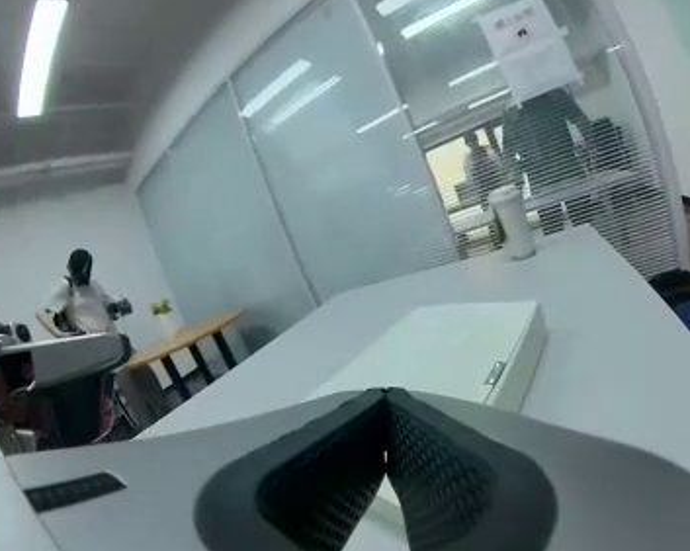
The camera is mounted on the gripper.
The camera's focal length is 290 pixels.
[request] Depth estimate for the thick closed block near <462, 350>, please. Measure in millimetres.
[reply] 326 millimetres
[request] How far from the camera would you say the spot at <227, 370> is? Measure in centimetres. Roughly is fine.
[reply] 299 centimetres
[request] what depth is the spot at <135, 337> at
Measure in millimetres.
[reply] 2866 millimetres
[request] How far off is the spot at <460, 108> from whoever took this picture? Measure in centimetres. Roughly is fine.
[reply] 114 centimetres
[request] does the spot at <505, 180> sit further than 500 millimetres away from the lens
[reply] yes
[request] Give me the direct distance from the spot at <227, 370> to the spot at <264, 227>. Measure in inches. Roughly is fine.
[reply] 69 inches
